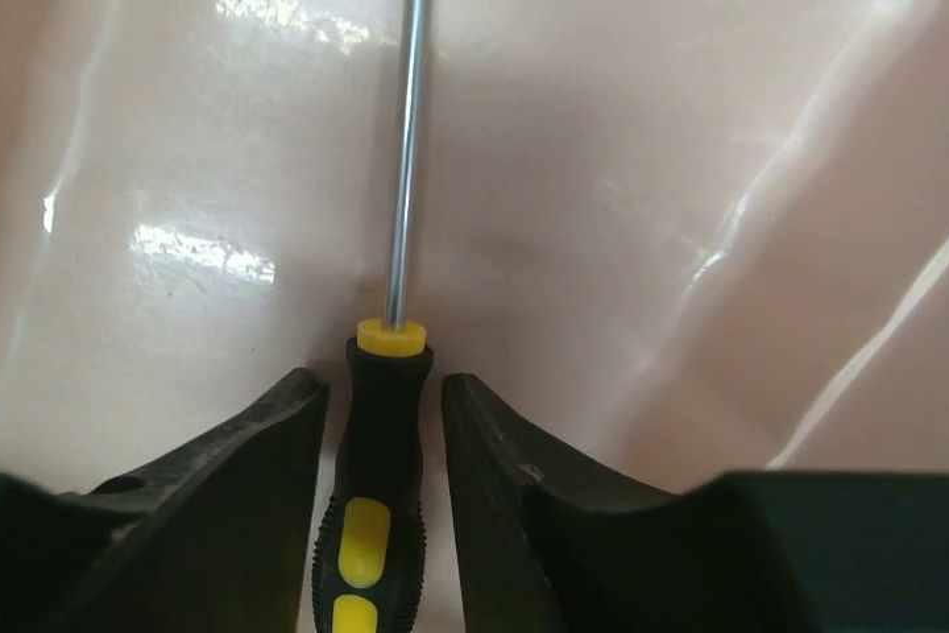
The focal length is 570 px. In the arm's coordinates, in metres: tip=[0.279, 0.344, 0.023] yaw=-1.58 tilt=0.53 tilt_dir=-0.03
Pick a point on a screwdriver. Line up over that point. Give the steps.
Screwdriver: pixel (367, 570)
Where the gripper would land: (382, 383)
Offset right in the image ≈ -0.004 m
Offset up in the image ≈ -0.036 m
Image right, in the arm's axes = (cos(yaw), sin(yaw)) = (cos(-1.58), sin(-1.58)) = (-0.009, -1.000)
Image up, in the arm's axes = (-sin(yaw), cos(yaw)) = (1.000, -0.009)
Move = offset right × image right + offset up × image up = -0.004 × (-0.009, -1.000) + (-0.036) × (1.000, -0.009) = (-0.036, 0.004) m
Goal = tip + move = (0.279, 0.344) + (-0.036, 0.004) = (0.243, 0.348) m
Distance to move = √((-0.036)² + 0.004²) = 0.036 m
Lined up to begin with (within 0.02 m)? 0.036 ≥ 0.02, so no
